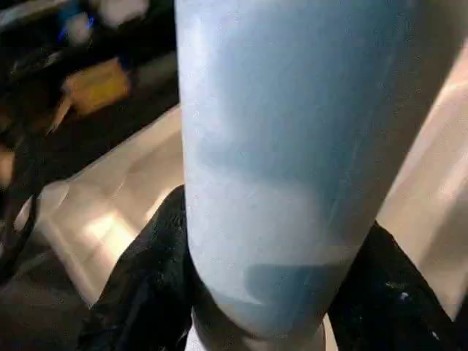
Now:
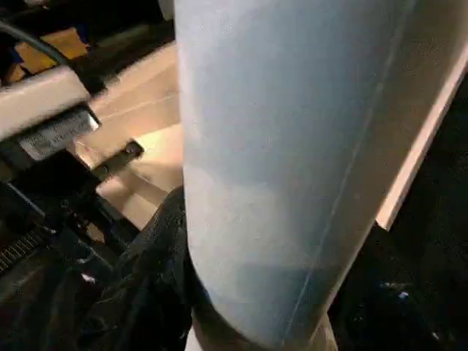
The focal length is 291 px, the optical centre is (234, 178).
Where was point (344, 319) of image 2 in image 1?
on the gripper
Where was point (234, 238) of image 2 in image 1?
moved
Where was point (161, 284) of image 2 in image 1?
on the gripper
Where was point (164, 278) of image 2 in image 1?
on the gripper
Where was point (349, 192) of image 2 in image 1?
on the gripper
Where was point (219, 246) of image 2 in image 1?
moved
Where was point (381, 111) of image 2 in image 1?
on the gripper
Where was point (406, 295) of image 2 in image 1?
on the gripper
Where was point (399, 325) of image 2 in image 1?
on the gripper
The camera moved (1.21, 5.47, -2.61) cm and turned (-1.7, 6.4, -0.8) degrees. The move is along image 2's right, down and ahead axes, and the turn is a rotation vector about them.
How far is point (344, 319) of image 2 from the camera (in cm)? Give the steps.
Match in image 1: it moves with the camera, so can't triangulate
Estimated depth ≈ 6.9 cm
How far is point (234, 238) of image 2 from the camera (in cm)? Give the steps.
Match in image 1: it moved, so can't triangulate
Estimated depth ≈ 5.9 cm
